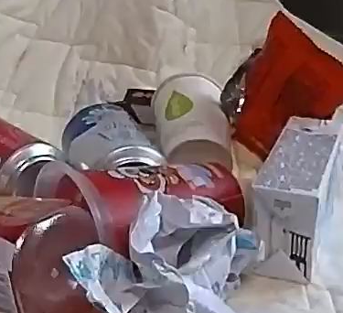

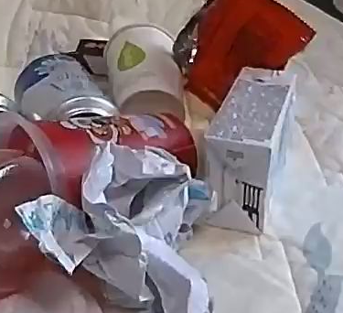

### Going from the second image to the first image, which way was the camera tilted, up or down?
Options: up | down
up

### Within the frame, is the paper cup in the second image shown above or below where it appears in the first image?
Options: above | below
above

